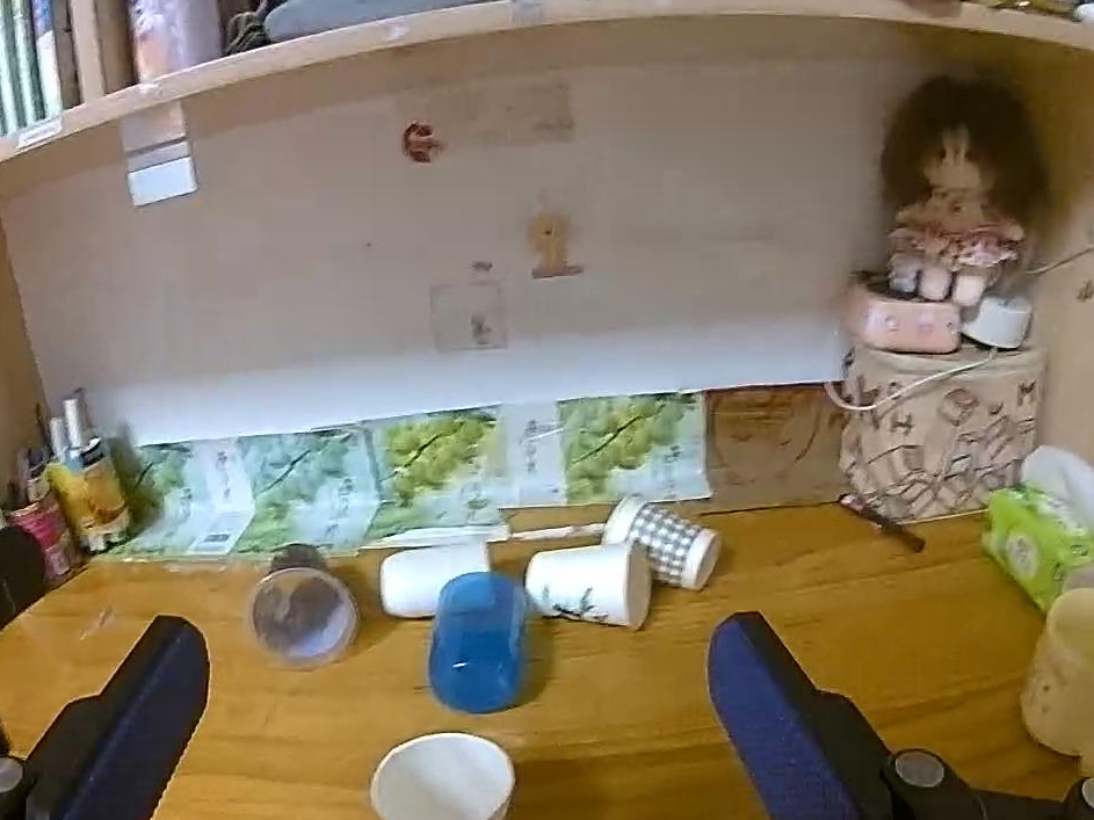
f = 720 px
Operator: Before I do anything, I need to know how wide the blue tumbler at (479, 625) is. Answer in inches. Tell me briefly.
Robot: Close to 2.5 in.
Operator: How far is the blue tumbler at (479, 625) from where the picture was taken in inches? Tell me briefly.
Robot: 19.4 in or so.
